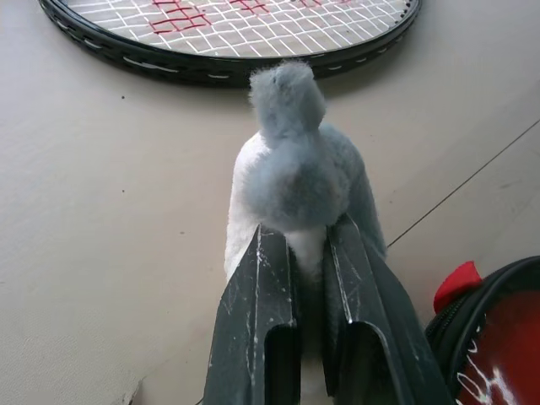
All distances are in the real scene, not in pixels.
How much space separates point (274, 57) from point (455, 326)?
169mm

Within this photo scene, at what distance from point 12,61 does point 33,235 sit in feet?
0.414

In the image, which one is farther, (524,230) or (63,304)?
(524,230)

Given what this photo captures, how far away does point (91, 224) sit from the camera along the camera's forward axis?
13.9 centimetres

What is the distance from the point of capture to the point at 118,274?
0.419 feet

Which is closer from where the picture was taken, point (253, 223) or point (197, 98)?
point (253, 223)

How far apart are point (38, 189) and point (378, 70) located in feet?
0.723

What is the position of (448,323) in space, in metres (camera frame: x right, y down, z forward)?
(0.068, 0.046, 0.126)

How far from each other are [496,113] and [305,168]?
225 millimetres

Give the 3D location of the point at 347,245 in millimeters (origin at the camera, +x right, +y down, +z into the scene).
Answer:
(16, 9, 68)

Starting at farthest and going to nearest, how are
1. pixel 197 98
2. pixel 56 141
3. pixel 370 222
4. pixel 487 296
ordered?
pixel 197 98
pixel 56 141
pixel 487 296
pixel 370 222

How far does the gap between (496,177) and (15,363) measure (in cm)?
23.8

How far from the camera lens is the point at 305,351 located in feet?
0.240

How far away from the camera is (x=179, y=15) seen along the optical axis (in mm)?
227

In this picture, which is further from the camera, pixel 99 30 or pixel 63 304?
pixel 99 30

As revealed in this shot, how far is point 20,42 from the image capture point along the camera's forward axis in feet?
0.663

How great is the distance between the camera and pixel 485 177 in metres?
0.188

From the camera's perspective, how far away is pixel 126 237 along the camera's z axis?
137 millimetres

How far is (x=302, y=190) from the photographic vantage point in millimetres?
66

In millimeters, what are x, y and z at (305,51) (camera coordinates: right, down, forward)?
(23, -100, 217)

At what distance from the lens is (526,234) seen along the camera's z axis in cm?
16.7

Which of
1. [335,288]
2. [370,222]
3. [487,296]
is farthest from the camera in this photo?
[487,296]

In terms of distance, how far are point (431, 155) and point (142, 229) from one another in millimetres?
161
